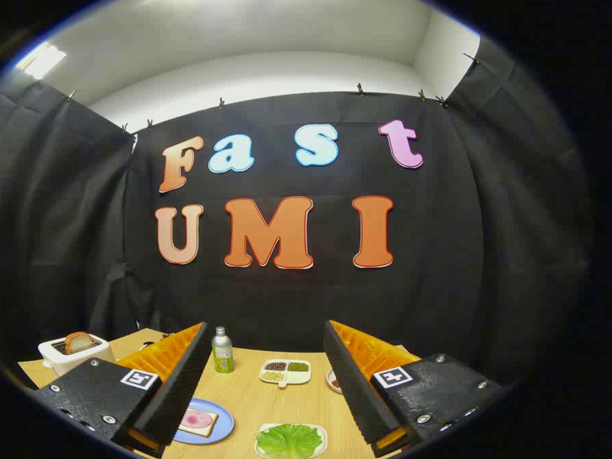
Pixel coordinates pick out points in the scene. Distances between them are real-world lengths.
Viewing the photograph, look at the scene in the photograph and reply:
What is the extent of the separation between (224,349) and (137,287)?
83.0cm

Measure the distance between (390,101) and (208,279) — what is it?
4.489ft

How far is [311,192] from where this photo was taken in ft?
2.938

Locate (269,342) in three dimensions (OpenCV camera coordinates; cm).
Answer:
(-13.6, 54.7, 82.3)

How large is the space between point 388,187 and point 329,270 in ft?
1.499

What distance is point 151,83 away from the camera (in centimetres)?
122.1

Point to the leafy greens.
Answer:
(290, 440)

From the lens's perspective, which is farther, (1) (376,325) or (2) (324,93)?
(2) (324,93)

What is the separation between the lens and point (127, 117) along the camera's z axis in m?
1.170

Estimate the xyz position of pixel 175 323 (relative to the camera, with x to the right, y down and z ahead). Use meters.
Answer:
(-0.662, 0.572, 0.927)

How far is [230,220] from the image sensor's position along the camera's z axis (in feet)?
3.002

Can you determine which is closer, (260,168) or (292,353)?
(292,353)

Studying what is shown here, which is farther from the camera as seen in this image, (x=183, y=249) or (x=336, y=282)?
(x=183, y=249)

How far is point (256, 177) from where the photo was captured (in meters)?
0.933

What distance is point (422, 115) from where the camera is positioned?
2.988 feet

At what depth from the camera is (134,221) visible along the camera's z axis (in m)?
0.987

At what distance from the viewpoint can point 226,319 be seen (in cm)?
86.0

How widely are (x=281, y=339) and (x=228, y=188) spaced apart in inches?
31.22
